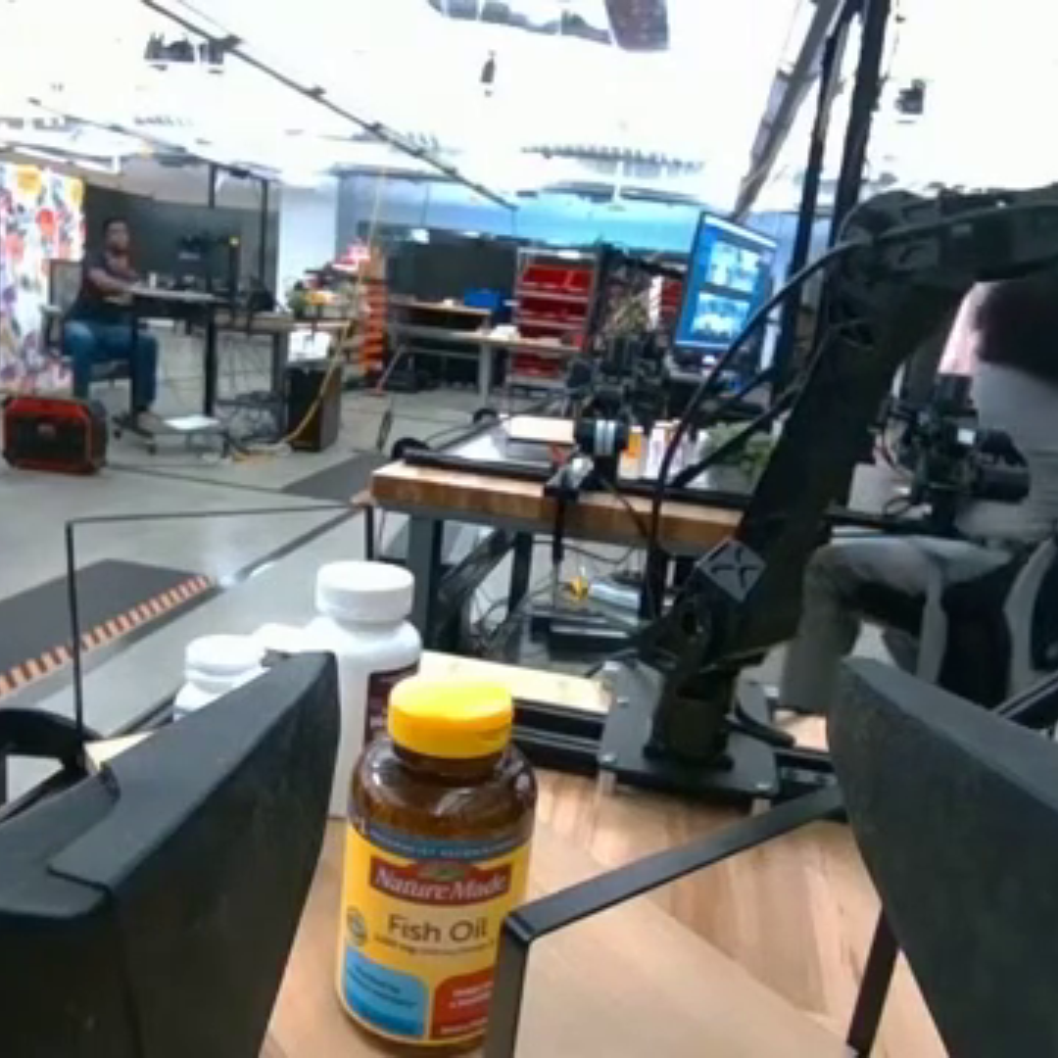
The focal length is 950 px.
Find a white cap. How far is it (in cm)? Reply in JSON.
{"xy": [365, 589], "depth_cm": 50.2}
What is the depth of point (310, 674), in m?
0.097
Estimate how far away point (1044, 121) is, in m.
4.477
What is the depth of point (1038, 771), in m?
0.076
